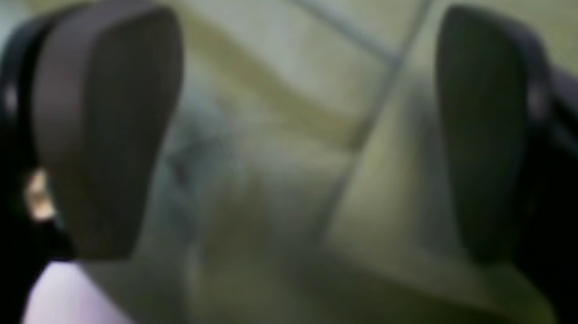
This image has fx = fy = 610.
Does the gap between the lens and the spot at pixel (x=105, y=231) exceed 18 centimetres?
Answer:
No.
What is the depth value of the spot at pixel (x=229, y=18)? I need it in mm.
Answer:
207 millimetres.
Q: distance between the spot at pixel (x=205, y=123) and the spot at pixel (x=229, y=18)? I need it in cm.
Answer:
4.8 centimetres.
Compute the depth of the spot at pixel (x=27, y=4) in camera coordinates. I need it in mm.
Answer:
235 millimetres.
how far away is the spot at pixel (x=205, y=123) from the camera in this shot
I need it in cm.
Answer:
17.8 centimetres.
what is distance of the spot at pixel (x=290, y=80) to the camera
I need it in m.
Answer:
0.191 metres.
